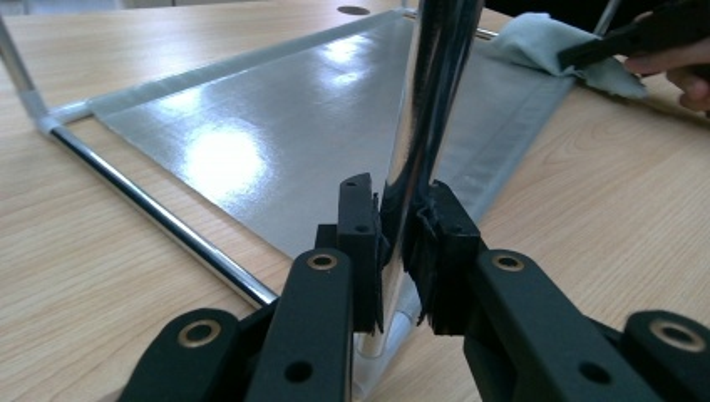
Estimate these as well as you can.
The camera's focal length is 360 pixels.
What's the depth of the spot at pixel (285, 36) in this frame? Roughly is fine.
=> ~0.43 m
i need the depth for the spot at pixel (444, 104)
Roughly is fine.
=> ~0.08 m
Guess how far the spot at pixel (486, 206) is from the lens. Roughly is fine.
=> ~0.22 m
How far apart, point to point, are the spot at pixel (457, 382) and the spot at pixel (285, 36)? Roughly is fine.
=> ~0.41 m
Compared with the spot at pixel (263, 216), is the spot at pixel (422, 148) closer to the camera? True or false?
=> true
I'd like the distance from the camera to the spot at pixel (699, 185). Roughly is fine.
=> ~0.26 m
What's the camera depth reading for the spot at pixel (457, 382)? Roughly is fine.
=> ~0.14 m
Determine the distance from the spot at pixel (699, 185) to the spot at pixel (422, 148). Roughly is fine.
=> ~0.30 m
